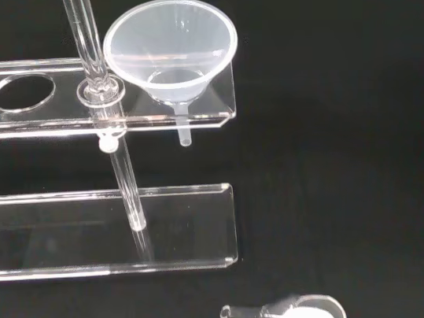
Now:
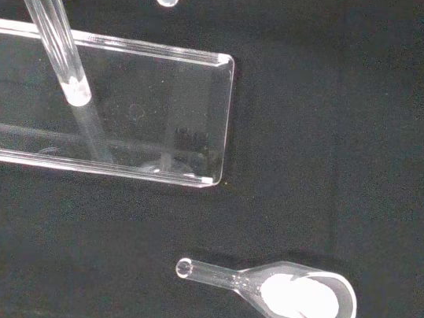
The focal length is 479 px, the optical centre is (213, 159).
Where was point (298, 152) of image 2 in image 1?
[285, 232]
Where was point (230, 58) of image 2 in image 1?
[229, 185]
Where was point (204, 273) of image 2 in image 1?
[239, 314]
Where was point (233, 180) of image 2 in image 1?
[247, 257]
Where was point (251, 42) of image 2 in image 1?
[240, 174]
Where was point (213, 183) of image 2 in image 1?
[233, 260]
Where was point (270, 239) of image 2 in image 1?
[279, 289]
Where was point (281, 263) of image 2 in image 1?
[288, 298]
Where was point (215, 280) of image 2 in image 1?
[247, 317]
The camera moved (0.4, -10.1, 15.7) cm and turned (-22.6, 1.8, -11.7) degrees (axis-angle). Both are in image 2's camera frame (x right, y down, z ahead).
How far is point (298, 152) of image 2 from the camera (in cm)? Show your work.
In image 1: (285, 232)
Lens distortion: small
With the camera's turn undone = (285, 232) rotated by (22.6, -1.8, 11.7) degrees = (274, 54)
Parallax in y = 54 - 152 = -98 px
Pixels from centre = 54 - 159 = -105 px
Depth = (focal length * move down - pixels from centre * move ahead) / parallax = (479 * (-10.1) - (-105) * 15.7) / (-98) = (-4837.9 - (-1648.5)) / (-98) = -3189.4 / (-98) = 32.5 cm
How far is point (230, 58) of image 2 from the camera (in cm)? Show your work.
In image 1: (229, 185)
Lens distortion: small
With the camera's turn undone = (229, 185) rotated by (22.6, -1.8, 11.7) degrees = (229, -8)
Parallax in y = -8 - 58 = -66 px
Pixels from centre = -8 - 159 = -167 px
Depth = (focal length * move down - pixels from centre * move ahead) / parallax = (479 * (-10.1) - (-167) * 15.7) / (-66) = (-4837.9 - (-2621.9)) / (-66) = -2216 / (-66) = 33.6 cm
